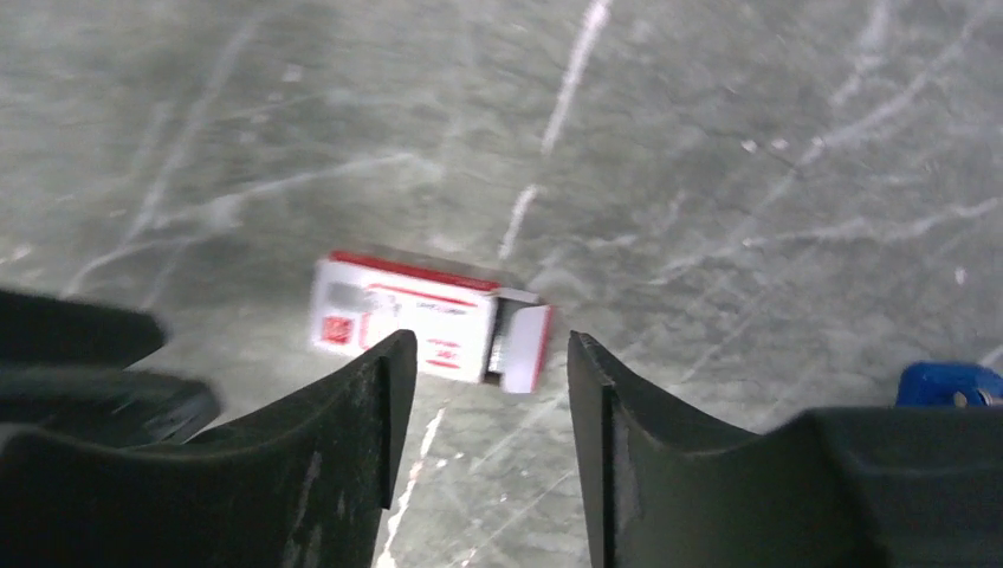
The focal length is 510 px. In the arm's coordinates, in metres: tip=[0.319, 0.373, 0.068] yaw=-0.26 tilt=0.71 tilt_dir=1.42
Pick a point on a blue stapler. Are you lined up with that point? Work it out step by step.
Blue stapler: pixel (938, 383)
Where the gripper would land if lowered straight down: (507, 312)
Gap right in the picture ≈ 0.161 m
Gap up in the picture ≈ -0.026 m
Picture right, in the arm's axes = (cos(yaw), sin(yaw)) = (cos(-0.26), sin(-0.26)) = (0.966, -0.257)
Picture up, in the arm's axes = (-sin(yaw), cos(yaw)) = (0.257, 0.966)
Move = gap right × picture right + gap up × picture up = 0.161 × (0.966, -0.257) + (-0.026) × (0.257, 0.966) = (0.149, -0.066) m
New position = tip + move = (0.319, 0.373) + (0.149, -0.066) = (0.468, 0.307) m
Distance to move = √(0.149² + (-0.066)²) = 0.163 m
Lined up (within 0.02 m)? 0.163 ≥ 0.02, so no
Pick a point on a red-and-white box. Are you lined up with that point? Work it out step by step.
Red-and-white box: pixel (478, 322)
Where the gripper would land if lowered straight down: (507, 312)
Gap right in the picture ≈ -0.010 m
Gap up in the picture ≈ -0.004 m
Picture right, in the arm's axes = (cos(yaw), sin(yaw)) = (cos(-0.26), sin(-0.26)) = (0.966, -0.257)
Picture up, in the arm's axes = (-sin(yaw), cos(yaw)) = (0.257, 0.966)
Move = gap right × picture right + gap up × picture up = -0.010 × (0.966, -0.257) + (-0.004) × (0.257, 0.966) = (-0.011, -0.001) m
New position = tip + move = (0.319, 0.373) + (-0.011, -0.001) = (0.308, 0.372) m
Distance to move = √((-0.011)² + (-0.001)²) = 0.011 m
Lined up (within 0.02 m)? 0.011 < 0.02, so yes
